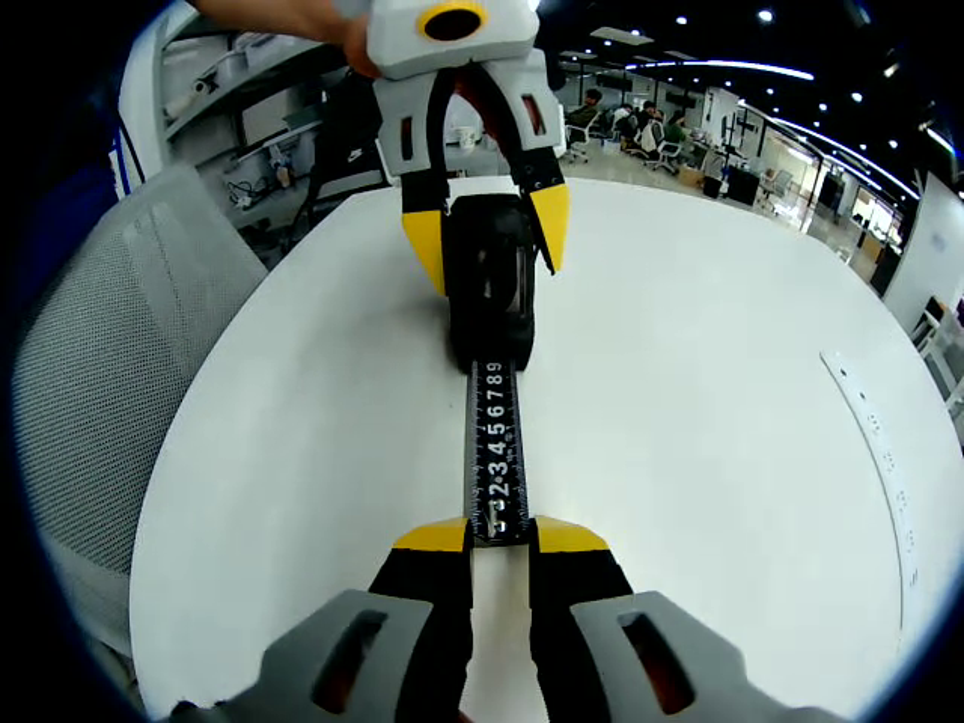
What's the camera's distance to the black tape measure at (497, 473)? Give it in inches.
Maybe 5.0 in.
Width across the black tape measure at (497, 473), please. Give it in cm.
Roughly 2.3 cm.
